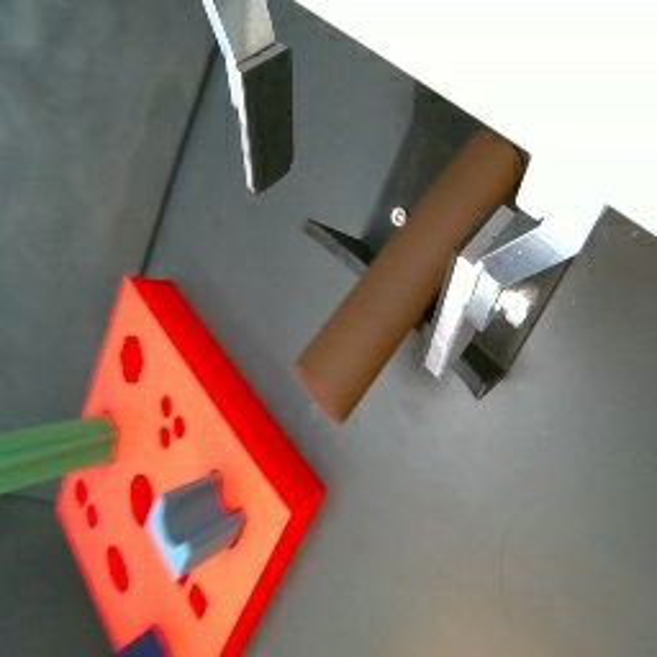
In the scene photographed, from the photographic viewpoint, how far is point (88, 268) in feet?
1.368

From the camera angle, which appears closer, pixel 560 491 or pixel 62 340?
pixel 560 491

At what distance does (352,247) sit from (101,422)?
279 mm

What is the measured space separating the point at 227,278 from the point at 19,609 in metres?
0.356

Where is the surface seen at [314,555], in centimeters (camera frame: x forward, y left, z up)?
(32.2, 0.5, -13.5)

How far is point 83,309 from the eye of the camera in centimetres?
43.1

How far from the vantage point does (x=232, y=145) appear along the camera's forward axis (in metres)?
0.366

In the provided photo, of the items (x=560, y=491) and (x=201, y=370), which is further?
(x=201, y=370)

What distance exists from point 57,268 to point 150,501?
0.205 m

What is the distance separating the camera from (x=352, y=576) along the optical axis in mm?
304

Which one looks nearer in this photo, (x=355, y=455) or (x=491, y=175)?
(x=491, y=175)

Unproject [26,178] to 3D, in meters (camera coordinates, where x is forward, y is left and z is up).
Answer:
(0.377, 0.278, 0.109)

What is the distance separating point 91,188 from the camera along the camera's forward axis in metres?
0.391

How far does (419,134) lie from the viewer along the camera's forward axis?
0.877ft

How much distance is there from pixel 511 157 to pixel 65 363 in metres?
0.464

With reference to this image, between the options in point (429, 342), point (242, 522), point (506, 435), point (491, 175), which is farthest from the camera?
point (242, 522)

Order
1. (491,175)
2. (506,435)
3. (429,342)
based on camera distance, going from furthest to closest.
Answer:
1. (506,435)
2. (491,175)
3. (429,342)

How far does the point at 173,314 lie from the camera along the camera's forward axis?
36.8 centimetres

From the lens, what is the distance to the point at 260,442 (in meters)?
0.309

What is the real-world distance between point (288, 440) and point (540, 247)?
0.871 ft

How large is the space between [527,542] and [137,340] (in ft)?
1.120

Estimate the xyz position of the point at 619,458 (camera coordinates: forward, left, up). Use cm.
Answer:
(21.7, -16.3, -5.2)

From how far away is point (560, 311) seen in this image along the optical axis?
0.231 meters
